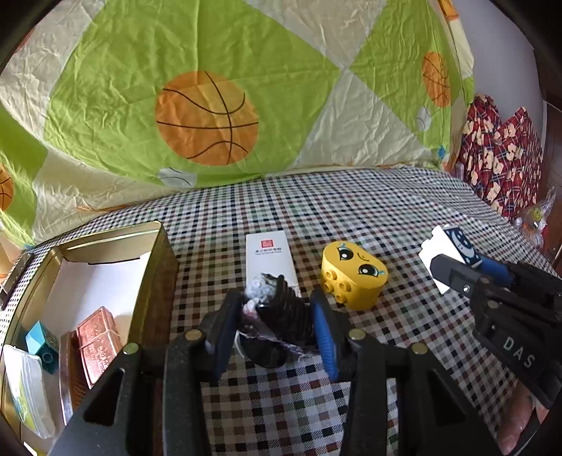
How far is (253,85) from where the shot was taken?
0.256 meters

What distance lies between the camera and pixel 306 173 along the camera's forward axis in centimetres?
38.8

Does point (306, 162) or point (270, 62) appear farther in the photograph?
point (306, 162)

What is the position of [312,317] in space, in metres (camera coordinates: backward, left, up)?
(-0.109, -0.020, -0.042)

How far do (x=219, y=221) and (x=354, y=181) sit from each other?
0.252 m

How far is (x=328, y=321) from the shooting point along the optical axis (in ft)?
0.282

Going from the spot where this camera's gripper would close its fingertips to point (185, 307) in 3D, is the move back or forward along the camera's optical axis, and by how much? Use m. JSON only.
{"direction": "forward", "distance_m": 0.043}

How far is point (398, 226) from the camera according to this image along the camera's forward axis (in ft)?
0.845

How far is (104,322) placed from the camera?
5.04 inches

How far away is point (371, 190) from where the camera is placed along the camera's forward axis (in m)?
0.335

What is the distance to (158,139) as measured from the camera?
0.259m

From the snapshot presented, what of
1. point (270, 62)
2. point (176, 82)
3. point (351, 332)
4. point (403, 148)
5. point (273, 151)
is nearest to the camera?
point (351, 332)

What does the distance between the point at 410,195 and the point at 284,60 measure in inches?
12.15

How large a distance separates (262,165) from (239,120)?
88 mm

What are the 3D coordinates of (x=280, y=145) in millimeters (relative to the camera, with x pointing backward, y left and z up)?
(-327, -9, 155)

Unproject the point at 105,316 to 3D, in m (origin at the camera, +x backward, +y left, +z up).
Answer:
(-0.133, 0.145, -0.066)

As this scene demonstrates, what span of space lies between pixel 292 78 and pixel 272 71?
0.034m

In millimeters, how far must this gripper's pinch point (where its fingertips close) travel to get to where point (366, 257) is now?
91

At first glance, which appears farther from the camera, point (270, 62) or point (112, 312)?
point (270, 62)

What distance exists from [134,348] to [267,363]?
81 mm

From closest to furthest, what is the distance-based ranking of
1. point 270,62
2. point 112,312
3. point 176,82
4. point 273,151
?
point 112,312
point 176,82
point 270,62
point 273,151

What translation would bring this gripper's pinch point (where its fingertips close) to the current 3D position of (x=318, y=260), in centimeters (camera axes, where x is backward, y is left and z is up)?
(-8.6, -4.5, 1.4)

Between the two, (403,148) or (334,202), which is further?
(403,148)

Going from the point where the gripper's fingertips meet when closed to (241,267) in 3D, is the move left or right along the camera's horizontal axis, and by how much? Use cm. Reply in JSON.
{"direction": "left", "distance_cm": 3.3}

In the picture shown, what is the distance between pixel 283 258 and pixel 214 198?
19.5 centimetres

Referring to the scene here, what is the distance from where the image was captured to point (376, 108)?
0.326 m

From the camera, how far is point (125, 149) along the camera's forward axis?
0.822 ft
